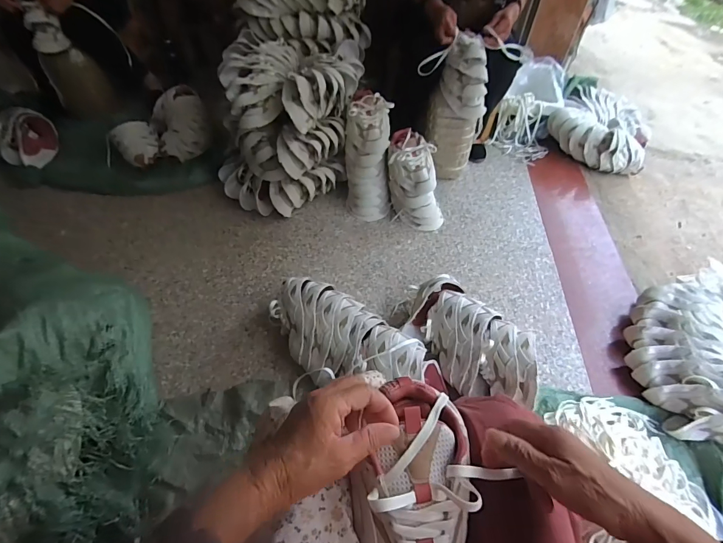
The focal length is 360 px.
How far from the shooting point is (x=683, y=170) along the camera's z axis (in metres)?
1.66

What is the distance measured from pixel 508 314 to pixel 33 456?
3.327 ft

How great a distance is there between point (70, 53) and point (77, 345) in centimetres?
146.8

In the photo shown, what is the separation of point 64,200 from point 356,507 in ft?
4.82

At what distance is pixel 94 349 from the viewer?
2.169 feet

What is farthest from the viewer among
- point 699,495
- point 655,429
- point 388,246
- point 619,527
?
point 388,246

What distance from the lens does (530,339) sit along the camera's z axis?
799 millimetres

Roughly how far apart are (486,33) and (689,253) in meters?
1.03

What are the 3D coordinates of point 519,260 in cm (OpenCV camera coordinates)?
(50.0, -3.3, 114.5)

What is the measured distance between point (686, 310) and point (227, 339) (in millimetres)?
1173

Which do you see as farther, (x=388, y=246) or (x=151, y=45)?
(x=151, y=45)

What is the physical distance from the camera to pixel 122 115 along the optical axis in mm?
1693

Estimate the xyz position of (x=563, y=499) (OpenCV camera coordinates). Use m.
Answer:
(0.163, 0.184, 0.293)

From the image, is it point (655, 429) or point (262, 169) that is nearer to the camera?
point (655, 429)

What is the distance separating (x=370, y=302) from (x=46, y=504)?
2.419ft

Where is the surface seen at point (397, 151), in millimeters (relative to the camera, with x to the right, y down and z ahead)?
(118, -386, 1172)

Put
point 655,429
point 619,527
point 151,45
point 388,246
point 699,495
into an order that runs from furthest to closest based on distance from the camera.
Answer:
point 151,45, point 388,246, point 655,429, point 699,495, point 619,527

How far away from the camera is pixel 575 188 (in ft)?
4.74

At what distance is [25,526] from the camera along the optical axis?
0.47m

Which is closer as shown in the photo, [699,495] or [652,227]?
[699,495]

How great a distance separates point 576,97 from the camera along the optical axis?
1.68m

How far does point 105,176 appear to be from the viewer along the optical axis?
1346mm

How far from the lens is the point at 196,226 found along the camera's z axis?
121.7cm
